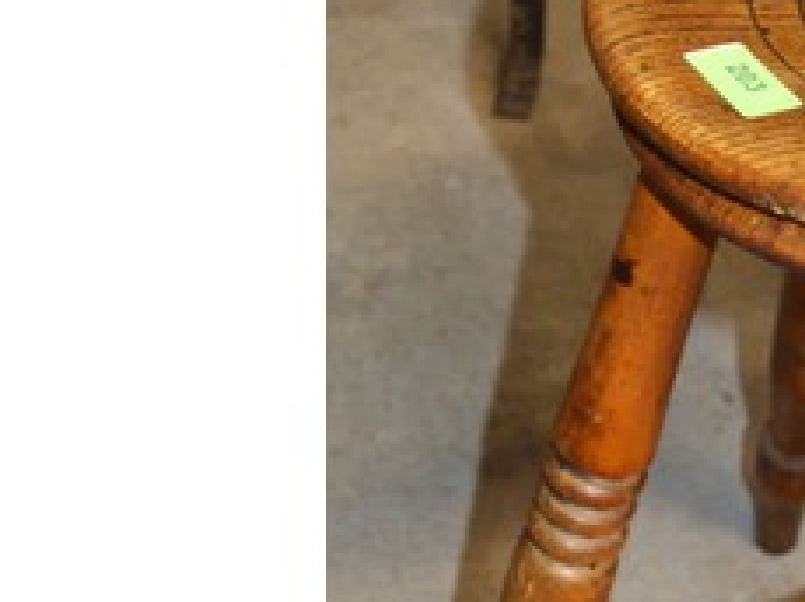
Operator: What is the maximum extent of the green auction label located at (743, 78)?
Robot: 0.05m
